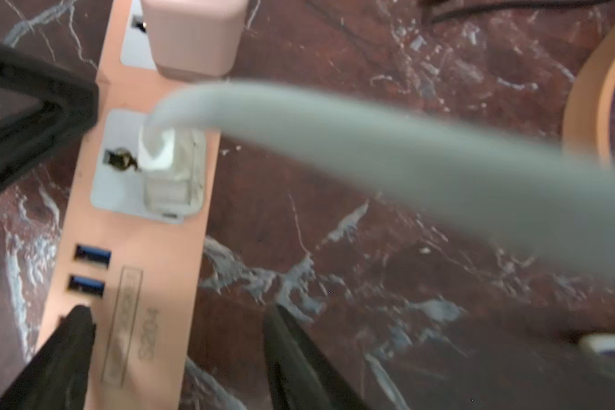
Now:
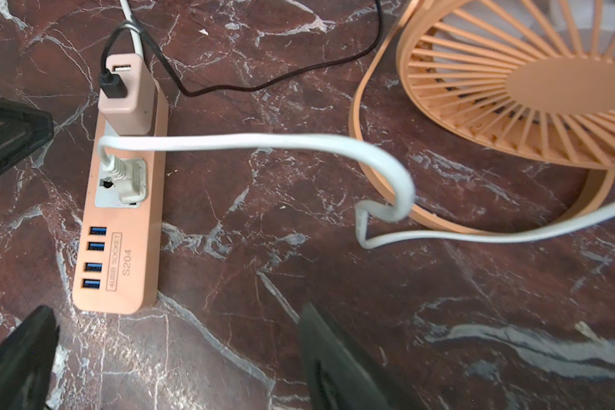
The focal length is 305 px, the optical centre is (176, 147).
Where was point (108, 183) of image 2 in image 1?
[121, 161]
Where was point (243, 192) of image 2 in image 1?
[358, 210]
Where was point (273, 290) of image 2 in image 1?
[391, 393]
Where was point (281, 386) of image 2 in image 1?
out of view
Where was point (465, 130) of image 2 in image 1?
out of view
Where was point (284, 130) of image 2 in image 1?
[444, 112]
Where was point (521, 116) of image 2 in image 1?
out of view
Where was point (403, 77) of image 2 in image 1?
out of view
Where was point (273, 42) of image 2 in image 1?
out of view
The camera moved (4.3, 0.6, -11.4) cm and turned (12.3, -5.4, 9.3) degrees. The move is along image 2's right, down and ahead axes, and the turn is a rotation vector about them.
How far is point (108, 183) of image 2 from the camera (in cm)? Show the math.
Same point in image 1: (121, 161)
Lens distortion: small
Without the rotation = (121, 161) rotated by (-12.3, 5.4, -9.3) degrees = (157, 234)
Parallax in y = 234 - 183 = 51 px
Pixels from centre = 234 - 147 = 87 px
Depth = (focal length * move down - pixels from centre * move ahead) / parallax = (305 * 0.6 - 87 * (-11.4)) / 51 = (183 - (-991.8)) / 51 = 1174.8 / 51 = 23.0 cm
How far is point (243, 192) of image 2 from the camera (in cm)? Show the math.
Same point in image 1: (358, 210)
Lens distortion: small
Without the rotation = (358, 210) rotated by (-12.3, 5.4, -9.3) degrees = (428, 251)
Parallax in x = 428 - 243 = 185 px
Pixels from centre = 428 - 176 = 252 px
Depth = (focal length * move right - pixels from centre * move ahead) / parallax = (305 * 4.3 - 252 * (-11.4)) / 185 = (1311.5 - (-2872.8)) / 185 = 4184.3 / 185 = 22.6 cm
